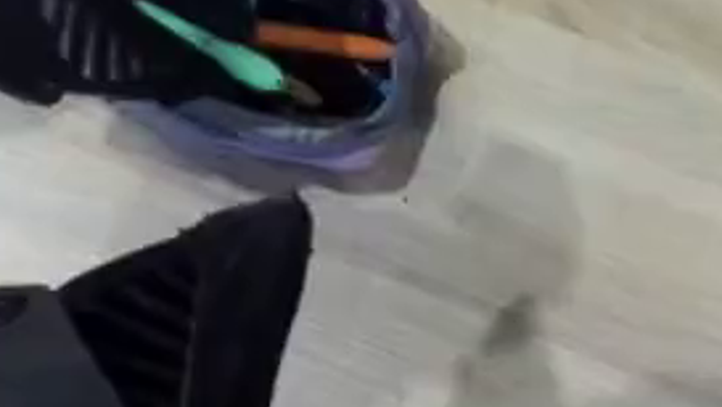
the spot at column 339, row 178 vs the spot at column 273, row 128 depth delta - 63mm
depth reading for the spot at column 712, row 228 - 414mm
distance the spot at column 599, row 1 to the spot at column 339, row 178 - 147mm
